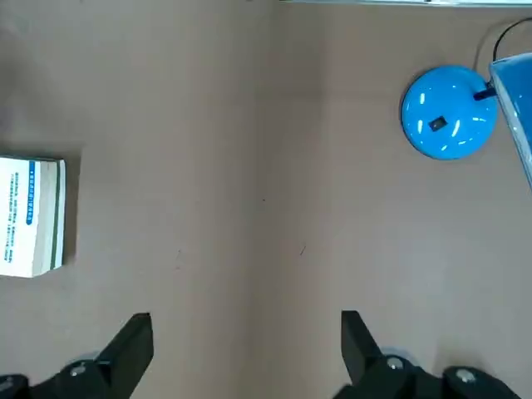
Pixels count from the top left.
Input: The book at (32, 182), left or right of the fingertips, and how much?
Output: 326 millimetres to the left.
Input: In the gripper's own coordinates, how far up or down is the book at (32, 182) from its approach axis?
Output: 46 millimetres up.
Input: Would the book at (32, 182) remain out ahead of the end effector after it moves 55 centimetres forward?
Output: No
